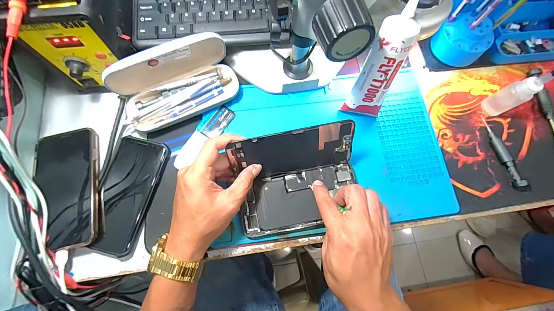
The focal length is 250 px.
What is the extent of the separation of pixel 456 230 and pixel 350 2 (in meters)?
1.14

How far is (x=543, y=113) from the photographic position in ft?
1.25

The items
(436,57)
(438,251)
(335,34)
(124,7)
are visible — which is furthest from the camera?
(438,251)

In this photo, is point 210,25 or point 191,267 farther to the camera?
point 210,25

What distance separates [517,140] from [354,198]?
0.988 ft

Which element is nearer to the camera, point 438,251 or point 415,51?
point 415,51

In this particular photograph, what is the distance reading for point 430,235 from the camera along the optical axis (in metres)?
1.02

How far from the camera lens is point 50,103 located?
372mm

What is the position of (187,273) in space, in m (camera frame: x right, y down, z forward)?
(-0.099, 0.131, 0.274)

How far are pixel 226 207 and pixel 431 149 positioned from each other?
0.30 metres

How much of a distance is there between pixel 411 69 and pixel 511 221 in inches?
44.90

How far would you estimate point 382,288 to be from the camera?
26.5cm

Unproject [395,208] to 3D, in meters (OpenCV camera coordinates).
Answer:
(0.164, 0.073, 0.342)

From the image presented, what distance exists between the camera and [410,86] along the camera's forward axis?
39.5 cm

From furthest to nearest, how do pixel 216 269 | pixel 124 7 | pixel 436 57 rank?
pixel 216 269
pixel 436 57
pixel 124 7

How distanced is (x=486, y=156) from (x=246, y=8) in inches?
16.28

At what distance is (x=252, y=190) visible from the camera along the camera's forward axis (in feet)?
1.10

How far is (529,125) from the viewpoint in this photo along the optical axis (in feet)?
1.24

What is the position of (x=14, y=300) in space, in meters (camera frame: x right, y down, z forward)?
(-0.311, 0.172, 0.294)

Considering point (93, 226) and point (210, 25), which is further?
point (210, 25)

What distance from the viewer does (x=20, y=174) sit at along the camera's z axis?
0.25m

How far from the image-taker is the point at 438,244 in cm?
101.5

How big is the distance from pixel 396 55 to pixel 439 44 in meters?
0.18
